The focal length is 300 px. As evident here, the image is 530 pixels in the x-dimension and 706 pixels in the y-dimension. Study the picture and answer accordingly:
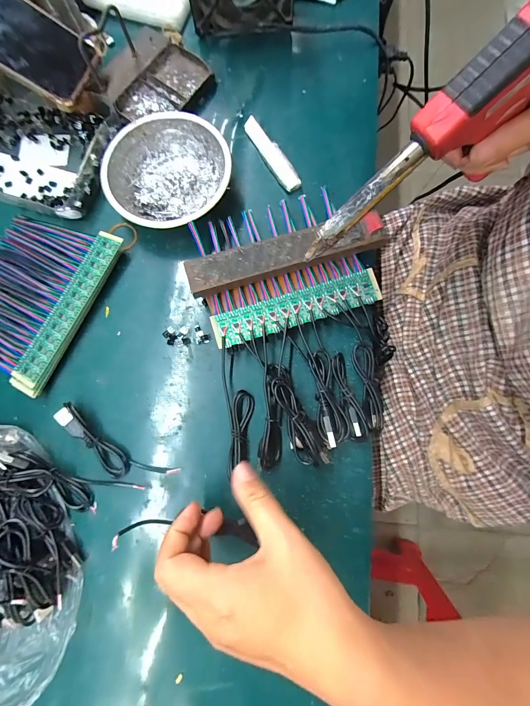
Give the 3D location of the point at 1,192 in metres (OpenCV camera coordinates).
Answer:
(-0.303, -0.186, 0.333)

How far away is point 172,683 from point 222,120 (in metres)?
0.549

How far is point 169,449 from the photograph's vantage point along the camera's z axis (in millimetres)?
293

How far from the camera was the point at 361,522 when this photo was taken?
28.4 centimetres

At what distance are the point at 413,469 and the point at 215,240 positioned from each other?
1.146 ft

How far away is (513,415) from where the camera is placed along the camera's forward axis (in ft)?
1.012

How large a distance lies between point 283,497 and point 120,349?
0.694 feet

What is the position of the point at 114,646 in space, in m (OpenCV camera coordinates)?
(-0.128, 0.247, 0.275)

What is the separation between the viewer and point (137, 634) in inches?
10.85

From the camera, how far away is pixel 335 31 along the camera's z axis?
33.3 cm

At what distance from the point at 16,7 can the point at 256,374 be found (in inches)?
17.46

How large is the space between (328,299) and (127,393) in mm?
218

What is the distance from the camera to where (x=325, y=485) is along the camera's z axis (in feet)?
0.945

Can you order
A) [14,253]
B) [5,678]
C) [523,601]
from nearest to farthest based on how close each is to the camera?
[5,678]
[14,253]
[523,601]

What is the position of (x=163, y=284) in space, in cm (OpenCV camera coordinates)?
(-10.8, -7.3, 31.5)

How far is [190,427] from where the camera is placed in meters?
0.295

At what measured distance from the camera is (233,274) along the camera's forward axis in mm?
273

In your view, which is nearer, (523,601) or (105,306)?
(105,306)

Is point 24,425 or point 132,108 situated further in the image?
point 132,108

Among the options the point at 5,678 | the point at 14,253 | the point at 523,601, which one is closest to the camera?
the point at 5,678

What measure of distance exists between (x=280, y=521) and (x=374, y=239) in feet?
0.817

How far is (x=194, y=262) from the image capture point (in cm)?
27.4
